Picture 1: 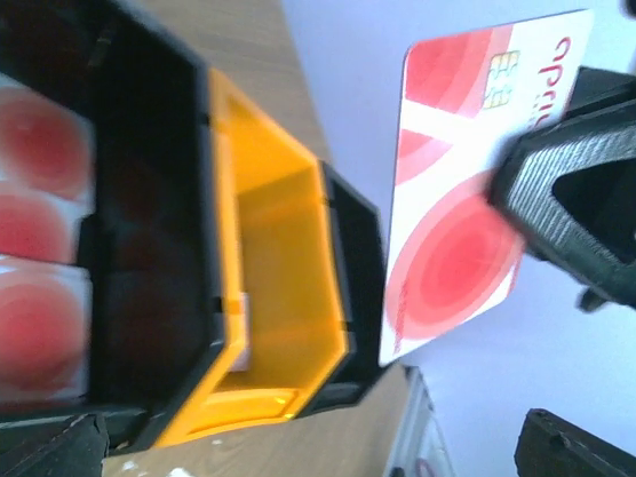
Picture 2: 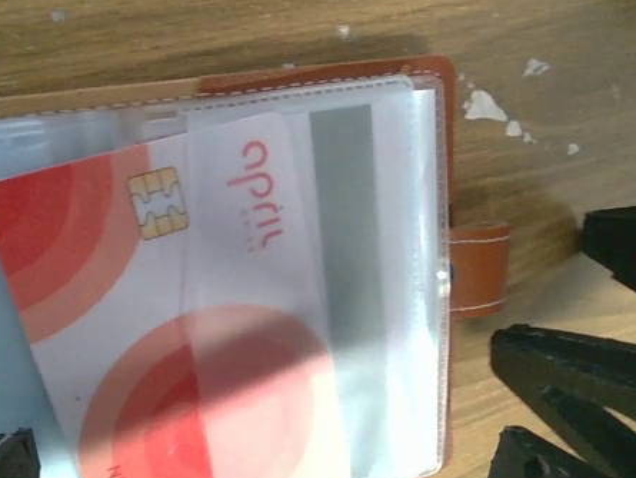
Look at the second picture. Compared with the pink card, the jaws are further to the right in the image.
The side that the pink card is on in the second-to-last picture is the right.
